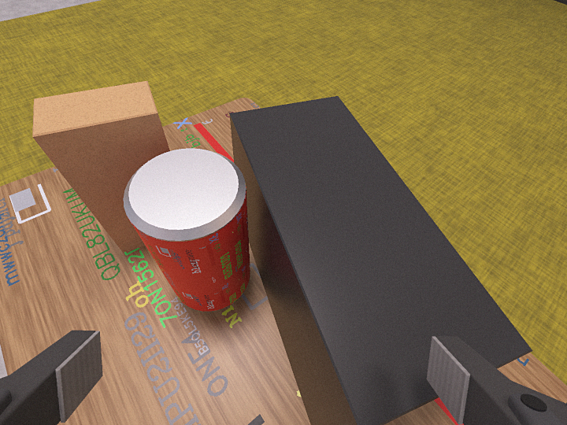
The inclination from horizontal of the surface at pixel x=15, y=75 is 0 deg.
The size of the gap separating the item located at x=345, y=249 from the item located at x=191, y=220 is 6 millimeters.
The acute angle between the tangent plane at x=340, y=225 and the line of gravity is 90 deg.
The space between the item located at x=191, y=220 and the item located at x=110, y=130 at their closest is 18 millimeters.
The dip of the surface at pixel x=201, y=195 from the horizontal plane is 0 deg.
